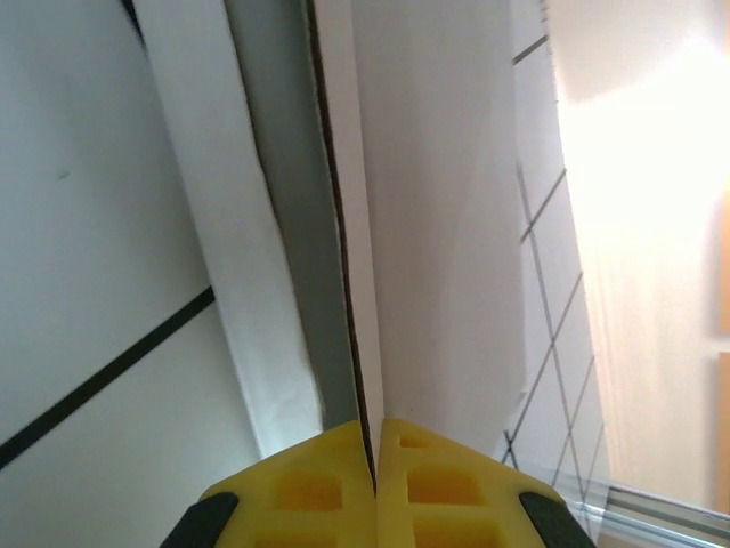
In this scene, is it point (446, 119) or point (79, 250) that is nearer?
point (79, 250)

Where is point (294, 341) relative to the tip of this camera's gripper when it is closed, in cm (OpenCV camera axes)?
(-2.2, -1.6, 3.7)

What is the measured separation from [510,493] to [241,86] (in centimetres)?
10.6

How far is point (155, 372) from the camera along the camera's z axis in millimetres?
105

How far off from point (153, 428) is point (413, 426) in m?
0.062

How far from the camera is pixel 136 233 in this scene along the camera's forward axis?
0.101 metres

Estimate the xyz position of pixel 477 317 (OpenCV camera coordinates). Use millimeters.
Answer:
(57, 20, 227)

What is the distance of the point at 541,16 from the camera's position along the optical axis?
30.8 cm

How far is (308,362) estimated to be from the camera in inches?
5.13

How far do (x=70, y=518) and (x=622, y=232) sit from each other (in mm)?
396

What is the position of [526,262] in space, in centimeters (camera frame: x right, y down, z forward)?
(10.7, -1.1, 29.6)

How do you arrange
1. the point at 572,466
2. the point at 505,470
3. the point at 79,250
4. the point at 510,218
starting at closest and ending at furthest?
the point at 505,470
the point at 79,250
the point at 510,218
the point at 572,466

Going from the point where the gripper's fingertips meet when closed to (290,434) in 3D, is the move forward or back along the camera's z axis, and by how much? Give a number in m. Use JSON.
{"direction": "forward", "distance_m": 0.034}

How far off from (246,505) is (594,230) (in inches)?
15.24

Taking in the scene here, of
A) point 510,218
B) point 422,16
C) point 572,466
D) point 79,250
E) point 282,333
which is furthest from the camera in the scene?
point 572,466

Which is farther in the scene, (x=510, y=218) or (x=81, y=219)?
(x=510, y=218)

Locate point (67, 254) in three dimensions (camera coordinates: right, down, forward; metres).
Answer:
(-0.060, -0.005, 0.091)

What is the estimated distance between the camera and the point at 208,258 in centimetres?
11.5

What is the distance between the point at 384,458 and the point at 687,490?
1.878ft

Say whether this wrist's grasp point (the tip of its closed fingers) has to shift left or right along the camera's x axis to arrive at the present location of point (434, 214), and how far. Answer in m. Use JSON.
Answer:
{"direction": "right", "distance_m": 0.027}

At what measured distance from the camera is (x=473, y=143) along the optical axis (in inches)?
8.66

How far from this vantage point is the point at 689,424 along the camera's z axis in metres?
0.434

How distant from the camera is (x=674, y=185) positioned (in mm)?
328

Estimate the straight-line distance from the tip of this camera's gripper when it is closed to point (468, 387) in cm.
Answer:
13.8

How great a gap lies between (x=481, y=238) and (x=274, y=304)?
0.138 m

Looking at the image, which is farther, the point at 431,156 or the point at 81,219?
the point at 431,156

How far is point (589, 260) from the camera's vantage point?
0.396 metres
